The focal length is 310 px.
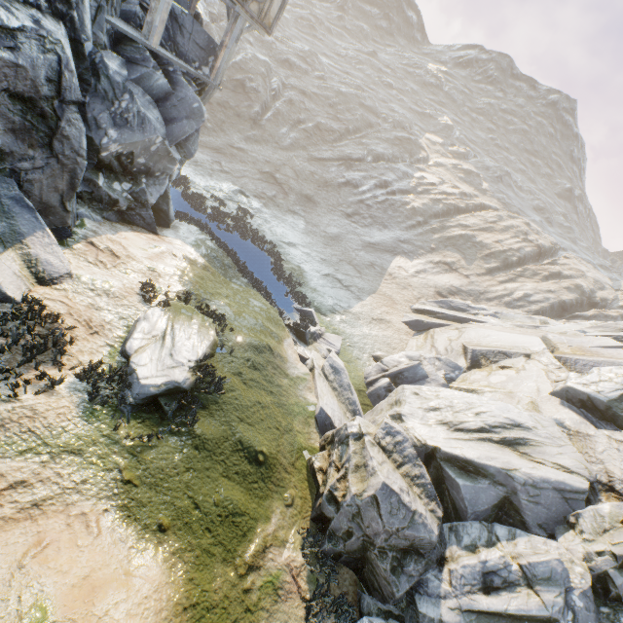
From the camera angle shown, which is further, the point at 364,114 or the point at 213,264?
the point at 364,114

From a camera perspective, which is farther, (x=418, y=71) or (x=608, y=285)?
(x=418, y=71)

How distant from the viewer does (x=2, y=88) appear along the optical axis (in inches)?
228

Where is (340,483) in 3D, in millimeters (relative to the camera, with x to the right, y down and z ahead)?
(740, 4425, 8023)

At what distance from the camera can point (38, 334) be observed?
6.12m

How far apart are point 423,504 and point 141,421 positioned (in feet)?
23.4

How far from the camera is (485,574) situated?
7.12m

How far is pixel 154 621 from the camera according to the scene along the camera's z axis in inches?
180

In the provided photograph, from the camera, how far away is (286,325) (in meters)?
15.4

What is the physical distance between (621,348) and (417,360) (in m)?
10.8

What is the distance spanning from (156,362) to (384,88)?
6861 centimetres

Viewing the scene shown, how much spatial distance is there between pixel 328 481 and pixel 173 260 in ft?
31.2

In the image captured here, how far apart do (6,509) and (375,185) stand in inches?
1435

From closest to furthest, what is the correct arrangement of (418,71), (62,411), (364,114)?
(62,411) < (364,114) < (418,71)

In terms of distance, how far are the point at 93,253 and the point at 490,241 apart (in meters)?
36.8

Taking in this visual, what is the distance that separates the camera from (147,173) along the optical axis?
1213cm

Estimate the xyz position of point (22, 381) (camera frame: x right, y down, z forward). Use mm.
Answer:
(-5114, 1233, 5520)

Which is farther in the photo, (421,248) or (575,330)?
(421,248)

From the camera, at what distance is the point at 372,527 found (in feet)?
23.2

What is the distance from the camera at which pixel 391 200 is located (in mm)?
33844

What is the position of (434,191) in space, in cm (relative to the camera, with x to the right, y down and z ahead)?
(1544, -1508, 3906)

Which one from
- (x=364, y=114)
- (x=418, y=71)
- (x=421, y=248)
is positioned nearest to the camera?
(x=421, y=248)

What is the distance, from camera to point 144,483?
592 centimetres
